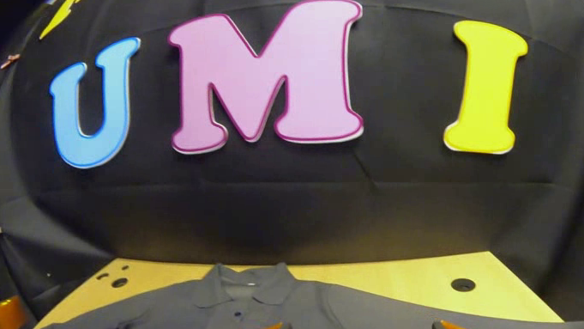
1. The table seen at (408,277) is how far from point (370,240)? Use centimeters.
That's roughly 12.4 centimetres.
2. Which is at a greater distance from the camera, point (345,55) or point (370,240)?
Point (370,240) is farther.
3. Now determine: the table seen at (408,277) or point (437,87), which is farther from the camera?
Farther: the table seen at (408,277)
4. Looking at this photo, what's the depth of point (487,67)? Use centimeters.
39.8 centimetres from the camera.
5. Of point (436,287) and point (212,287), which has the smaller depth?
That's point (436,287).
